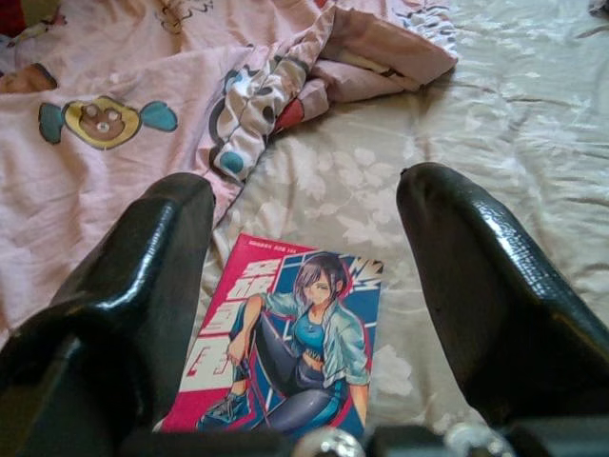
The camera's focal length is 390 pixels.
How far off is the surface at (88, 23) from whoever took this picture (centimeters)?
I'd estimate 60.8 cm.

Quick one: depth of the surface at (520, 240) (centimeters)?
About 6.2 cm.

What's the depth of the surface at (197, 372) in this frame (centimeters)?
Approximately 30.3 cm.

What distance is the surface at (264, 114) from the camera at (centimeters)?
Close to 46.4 cm.

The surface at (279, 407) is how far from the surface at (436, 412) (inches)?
approx 5.0 in

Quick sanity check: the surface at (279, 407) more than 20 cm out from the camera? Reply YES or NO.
YES

